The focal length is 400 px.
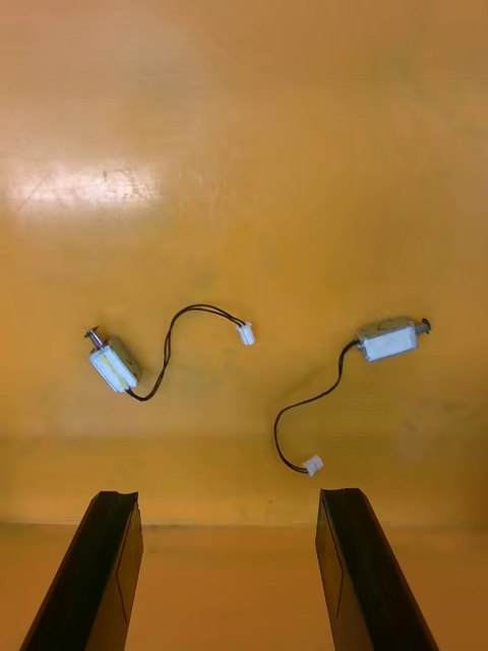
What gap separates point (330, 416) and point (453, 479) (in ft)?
0.227

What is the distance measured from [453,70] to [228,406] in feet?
0.501

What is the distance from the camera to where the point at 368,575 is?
7.5 centimetres

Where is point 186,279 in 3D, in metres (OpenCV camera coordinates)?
(-0.019, -0.015, 0.160)

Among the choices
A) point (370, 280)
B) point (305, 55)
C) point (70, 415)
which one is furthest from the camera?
point (70, 415)

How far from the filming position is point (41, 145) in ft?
0.478

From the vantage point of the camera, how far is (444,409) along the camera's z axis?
6.92 inches

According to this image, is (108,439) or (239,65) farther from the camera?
(108,439)

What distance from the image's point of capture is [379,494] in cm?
19.1

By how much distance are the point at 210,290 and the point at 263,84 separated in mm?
76

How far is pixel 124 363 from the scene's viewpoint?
163 millimetres

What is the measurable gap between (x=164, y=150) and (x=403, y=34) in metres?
0.090

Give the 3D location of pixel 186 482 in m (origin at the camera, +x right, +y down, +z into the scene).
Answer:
(-0.023, 0.081, 0.192)

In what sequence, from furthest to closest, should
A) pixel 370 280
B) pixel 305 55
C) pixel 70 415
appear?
pixel 70 415, pixel 370 280, pixel 305 55

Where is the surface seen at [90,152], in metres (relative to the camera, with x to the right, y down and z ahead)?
(-0.053, -0.060, 0.146)

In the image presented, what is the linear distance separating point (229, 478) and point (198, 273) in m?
0.100

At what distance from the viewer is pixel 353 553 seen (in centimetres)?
8.0

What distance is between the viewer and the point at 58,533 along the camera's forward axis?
0.201 m

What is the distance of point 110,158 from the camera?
0.147m

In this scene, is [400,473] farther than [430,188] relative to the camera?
Yes

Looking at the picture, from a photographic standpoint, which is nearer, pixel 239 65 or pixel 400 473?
pixel 239 65

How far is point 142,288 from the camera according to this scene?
0.531 ft

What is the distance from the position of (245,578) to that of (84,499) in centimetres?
8.6
